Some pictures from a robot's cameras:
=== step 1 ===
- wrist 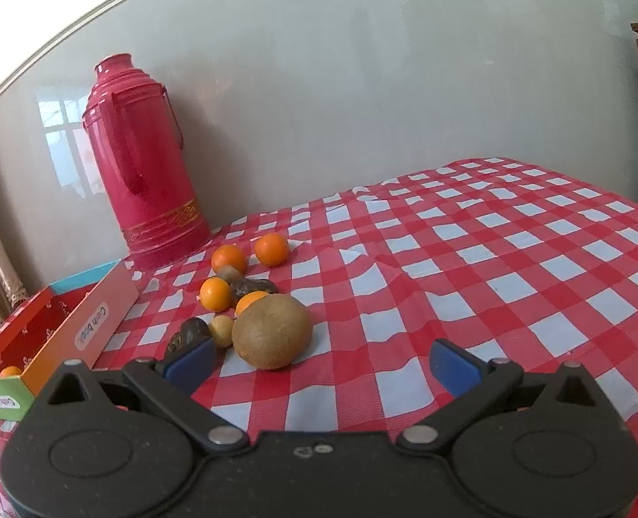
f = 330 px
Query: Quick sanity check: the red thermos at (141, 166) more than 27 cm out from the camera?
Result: Yes.
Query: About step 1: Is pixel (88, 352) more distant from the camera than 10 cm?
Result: Yes.
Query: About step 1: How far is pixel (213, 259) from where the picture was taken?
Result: 37.0 cm.
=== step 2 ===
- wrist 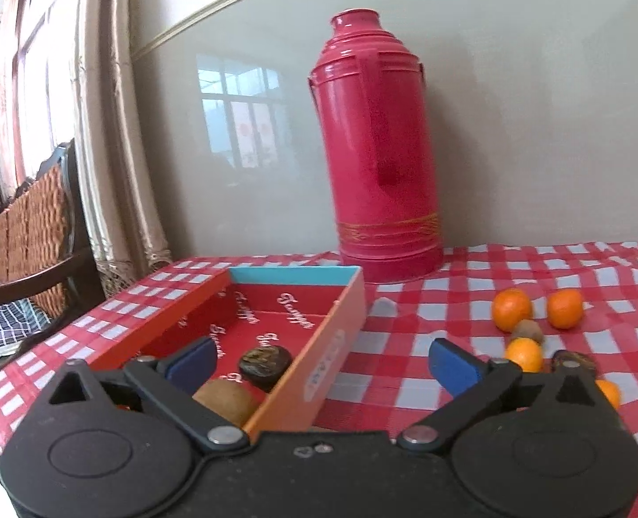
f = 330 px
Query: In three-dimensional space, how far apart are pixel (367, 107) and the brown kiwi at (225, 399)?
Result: 30.9 cm.
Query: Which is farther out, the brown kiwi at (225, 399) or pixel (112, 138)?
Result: Pixel (112, 138).
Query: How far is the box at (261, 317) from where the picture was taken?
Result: 37.5 cm.
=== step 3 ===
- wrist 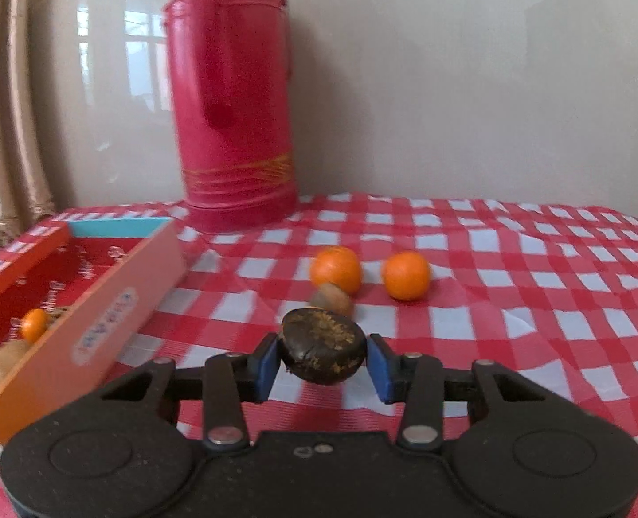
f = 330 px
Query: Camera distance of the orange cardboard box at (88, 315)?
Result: 17.3 cm.
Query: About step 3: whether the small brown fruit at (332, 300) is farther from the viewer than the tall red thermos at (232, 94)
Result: No.
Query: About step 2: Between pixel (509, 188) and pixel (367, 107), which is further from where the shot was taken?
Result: Pixel (509, 188).
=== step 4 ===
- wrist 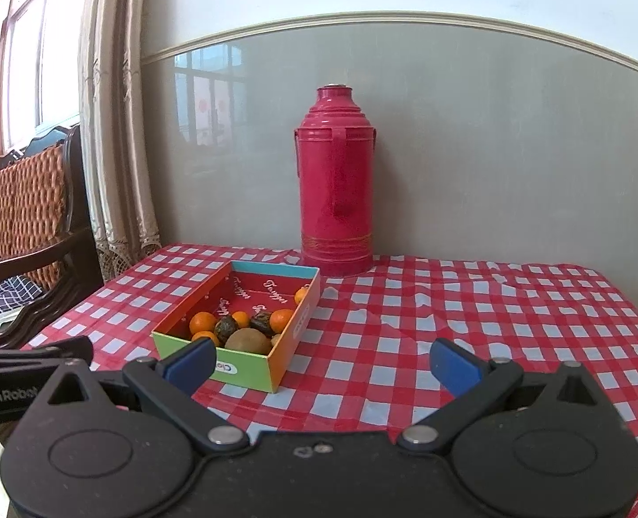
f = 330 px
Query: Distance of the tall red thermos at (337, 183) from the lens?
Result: 55.7 cm.
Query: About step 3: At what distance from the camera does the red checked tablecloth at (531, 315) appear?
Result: 21.2 cm.
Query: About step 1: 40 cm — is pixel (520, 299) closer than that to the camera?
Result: Yes.
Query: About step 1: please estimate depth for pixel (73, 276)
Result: 38.6 cm.
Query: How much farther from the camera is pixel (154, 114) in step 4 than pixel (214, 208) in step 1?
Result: 17.3 cm.
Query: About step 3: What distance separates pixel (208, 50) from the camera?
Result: 25.7 cm.
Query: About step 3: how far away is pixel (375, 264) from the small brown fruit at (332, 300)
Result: 9.5 cm.
